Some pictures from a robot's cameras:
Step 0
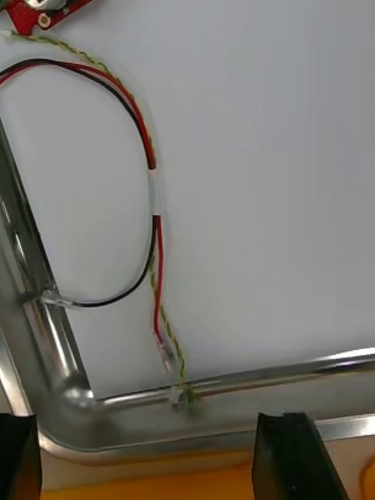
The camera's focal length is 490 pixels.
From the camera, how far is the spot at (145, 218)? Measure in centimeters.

24.2 cm.

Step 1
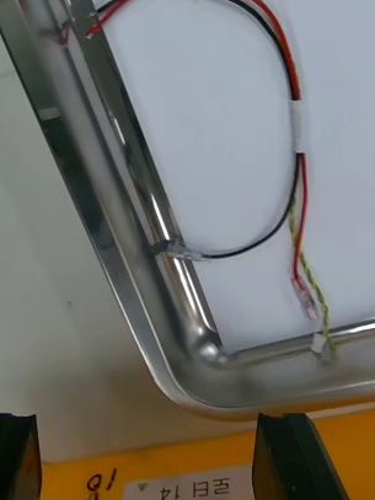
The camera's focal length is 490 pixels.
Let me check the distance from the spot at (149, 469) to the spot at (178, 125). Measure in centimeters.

20.0 cm.

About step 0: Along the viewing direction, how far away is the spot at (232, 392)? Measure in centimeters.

26.9 cm.

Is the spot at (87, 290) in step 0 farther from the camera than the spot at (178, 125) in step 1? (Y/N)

Y.

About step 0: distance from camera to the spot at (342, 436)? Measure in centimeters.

24.6 cm.

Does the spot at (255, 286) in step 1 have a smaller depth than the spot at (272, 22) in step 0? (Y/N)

N.

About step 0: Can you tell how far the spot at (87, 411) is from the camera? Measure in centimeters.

27.6 cm.

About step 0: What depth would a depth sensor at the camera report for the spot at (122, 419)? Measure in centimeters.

27.2 cm.

